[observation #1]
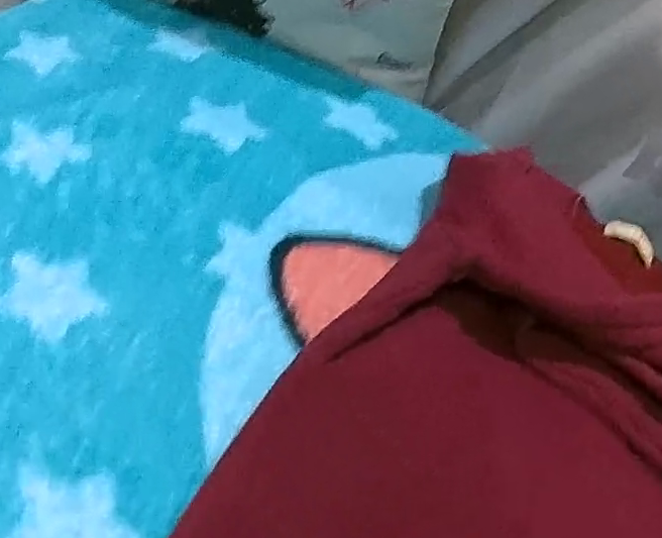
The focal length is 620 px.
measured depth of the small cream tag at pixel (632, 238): 44.6 cm
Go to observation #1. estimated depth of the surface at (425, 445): 26.4 cm
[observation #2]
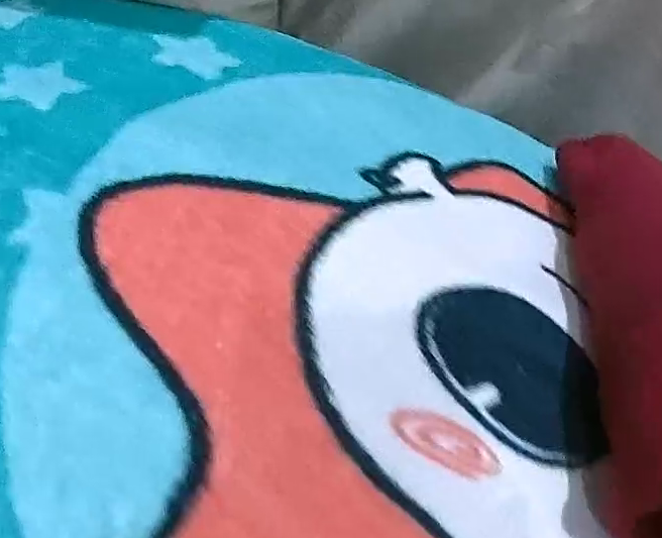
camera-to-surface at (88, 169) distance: 28.7 cm
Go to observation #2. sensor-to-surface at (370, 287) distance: 28.4 cm
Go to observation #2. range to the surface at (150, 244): 26.6 cm
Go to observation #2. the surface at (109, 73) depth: 34.7 cm
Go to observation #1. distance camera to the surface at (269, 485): 22.6 cm
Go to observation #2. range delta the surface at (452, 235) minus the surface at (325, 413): 9.5 cm
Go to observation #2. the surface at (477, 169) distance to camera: 38.1 cm
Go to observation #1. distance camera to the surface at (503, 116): 51.7 cm
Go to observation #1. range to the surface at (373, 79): 49.3 cm
